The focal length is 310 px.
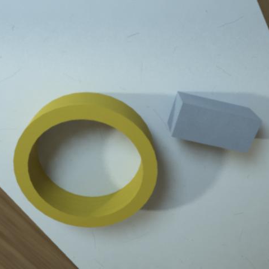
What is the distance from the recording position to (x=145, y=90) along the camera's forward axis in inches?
7.96

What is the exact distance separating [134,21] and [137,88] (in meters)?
0.041

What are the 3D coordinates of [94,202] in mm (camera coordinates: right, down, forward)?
(-30, 52, 232)

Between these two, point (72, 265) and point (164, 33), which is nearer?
point (164, 33)

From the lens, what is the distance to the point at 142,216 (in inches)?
9.77

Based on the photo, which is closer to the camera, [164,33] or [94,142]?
[164,33]

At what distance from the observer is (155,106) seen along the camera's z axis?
207 mm

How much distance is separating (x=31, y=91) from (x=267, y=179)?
7.19 inches

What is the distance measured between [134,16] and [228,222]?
17.6 cm

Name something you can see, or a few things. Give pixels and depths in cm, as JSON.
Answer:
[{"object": "block", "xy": [213, 122], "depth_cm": 18.9}]

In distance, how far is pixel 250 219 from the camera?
251 millimetres

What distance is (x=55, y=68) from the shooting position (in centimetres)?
19.4

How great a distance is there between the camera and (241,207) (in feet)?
0.806

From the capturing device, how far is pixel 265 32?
188 millimetres

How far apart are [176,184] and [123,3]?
0.134 meters

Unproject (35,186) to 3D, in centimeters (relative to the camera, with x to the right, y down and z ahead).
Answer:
(-6.8, 3.6, 20.8)

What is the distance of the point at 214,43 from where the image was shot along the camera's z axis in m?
0.190

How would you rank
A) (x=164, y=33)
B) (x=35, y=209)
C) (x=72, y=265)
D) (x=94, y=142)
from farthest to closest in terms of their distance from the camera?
(x=72, y=265), (x=35, y=209), (x=94, y=142), (x=164, y=33)
